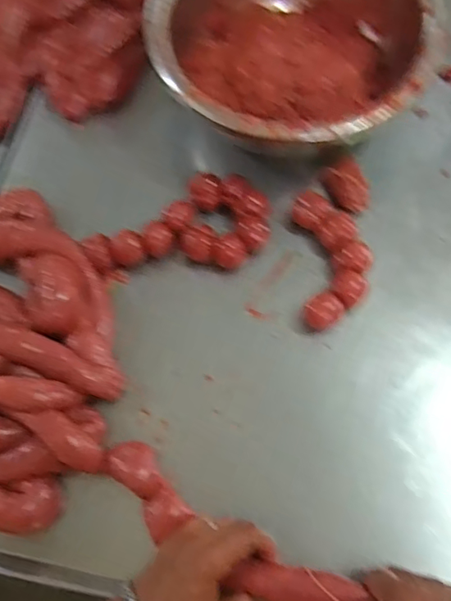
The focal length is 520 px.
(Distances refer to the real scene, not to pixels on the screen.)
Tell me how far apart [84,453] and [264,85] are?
42.1 cm

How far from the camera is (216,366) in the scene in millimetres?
518

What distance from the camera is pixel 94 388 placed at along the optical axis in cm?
48.1

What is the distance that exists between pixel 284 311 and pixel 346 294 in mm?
65

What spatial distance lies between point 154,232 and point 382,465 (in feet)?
1.064

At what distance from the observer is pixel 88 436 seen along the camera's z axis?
0.461m

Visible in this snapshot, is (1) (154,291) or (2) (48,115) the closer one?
(1) (154,291)

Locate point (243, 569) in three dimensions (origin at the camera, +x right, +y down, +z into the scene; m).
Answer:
(0.015, 0.208, 0.393)

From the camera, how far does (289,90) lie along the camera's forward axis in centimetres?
57.4

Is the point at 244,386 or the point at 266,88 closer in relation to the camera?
the point at 244,386

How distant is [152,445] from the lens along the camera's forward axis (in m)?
0.488

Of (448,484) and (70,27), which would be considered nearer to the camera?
(448,484)

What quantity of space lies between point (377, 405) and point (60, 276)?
0.333 m

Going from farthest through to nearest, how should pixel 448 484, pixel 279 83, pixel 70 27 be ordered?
1. pixel 70 27
2. pixel 279 83
3. pixel 448 484

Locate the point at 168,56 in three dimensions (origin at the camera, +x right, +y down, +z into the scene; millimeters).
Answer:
(-55, -237, 526)

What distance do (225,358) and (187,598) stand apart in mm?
218

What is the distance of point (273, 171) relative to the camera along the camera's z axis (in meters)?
0.602

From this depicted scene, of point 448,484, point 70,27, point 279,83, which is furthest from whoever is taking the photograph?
point 70,27

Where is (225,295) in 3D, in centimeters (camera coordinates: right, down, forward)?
(0.0, -0.3, 53.7)

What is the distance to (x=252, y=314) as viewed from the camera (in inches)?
20.94

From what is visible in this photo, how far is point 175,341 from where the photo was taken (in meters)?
0.521

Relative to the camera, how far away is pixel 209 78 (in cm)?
59.1

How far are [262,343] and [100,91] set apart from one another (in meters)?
0.349
